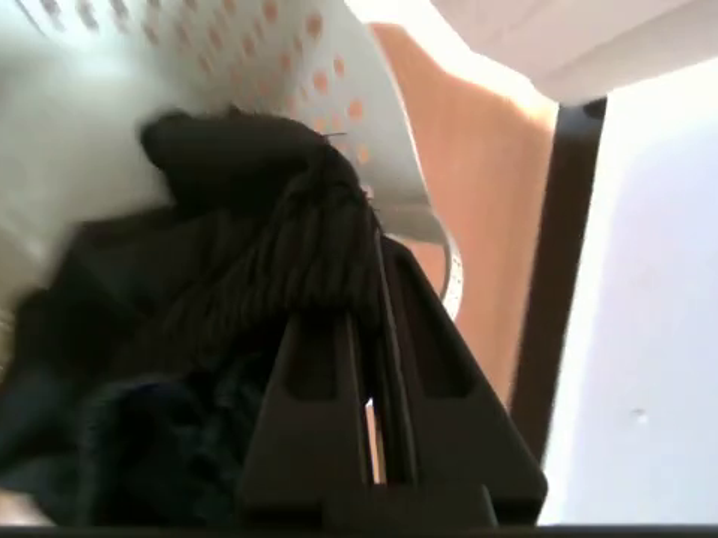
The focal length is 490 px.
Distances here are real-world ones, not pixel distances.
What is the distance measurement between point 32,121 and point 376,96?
0.400 meters

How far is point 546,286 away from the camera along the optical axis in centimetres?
82.0

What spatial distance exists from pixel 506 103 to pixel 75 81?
0.657 meters

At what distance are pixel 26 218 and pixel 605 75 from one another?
2.705 feet

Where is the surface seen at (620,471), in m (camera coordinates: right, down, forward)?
(0.328, 0.255, 0.635)

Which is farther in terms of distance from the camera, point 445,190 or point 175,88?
point 445,190

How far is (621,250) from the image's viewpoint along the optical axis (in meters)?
0.724

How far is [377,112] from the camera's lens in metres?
0.384

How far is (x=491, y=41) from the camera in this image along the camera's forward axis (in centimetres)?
75.6

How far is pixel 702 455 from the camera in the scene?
562 mm

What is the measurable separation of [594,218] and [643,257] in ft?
0.374

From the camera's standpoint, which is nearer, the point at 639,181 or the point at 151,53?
the point at 151,53

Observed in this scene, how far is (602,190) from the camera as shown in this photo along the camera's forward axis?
2.571 ft

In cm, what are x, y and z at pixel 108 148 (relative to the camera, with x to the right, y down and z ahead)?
(-29.4, -14.2, 55.2)

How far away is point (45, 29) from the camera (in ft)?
1.544

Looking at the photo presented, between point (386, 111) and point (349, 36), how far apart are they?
6.3 cm

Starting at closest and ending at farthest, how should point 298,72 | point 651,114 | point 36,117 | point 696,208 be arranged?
point 298,72 → point 36,117 → point 696,208 → point 651,114

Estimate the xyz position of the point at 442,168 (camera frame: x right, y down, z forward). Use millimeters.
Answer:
(129, -157, 774)

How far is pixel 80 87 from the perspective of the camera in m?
0.533

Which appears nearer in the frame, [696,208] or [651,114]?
[696,208]

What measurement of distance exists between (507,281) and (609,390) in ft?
0.731

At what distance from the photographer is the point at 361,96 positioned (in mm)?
394

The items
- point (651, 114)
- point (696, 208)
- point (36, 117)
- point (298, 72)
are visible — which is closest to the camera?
point (298, 72)
